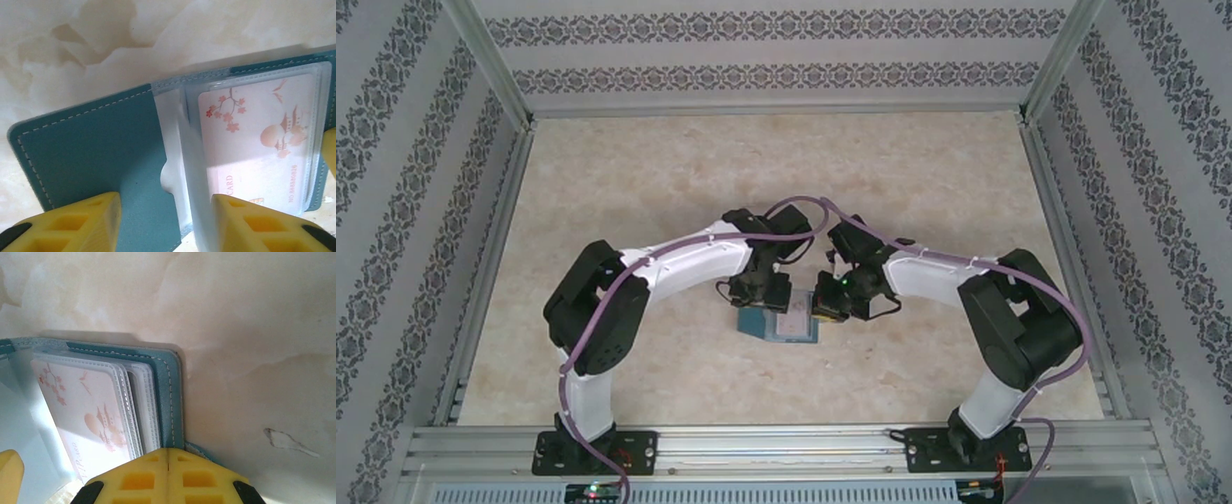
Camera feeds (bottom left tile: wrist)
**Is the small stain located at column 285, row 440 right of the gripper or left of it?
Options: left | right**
right

